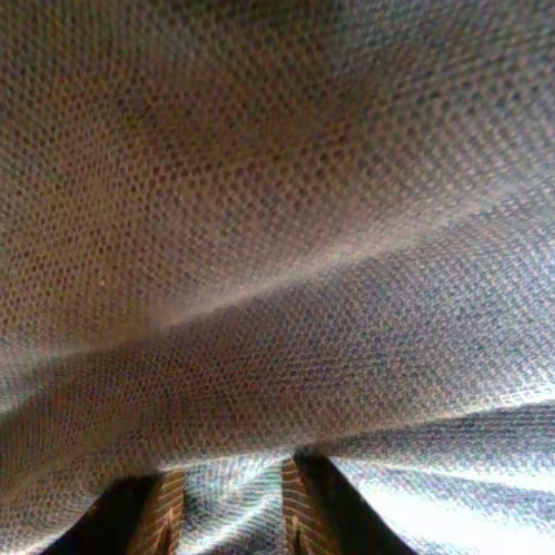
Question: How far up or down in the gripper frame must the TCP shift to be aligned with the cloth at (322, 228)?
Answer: Up 1.9 in.

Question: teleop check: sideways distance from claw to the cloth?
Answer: Right 0.5 in.

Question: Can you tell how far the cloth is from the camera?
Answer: ~2.8 in.

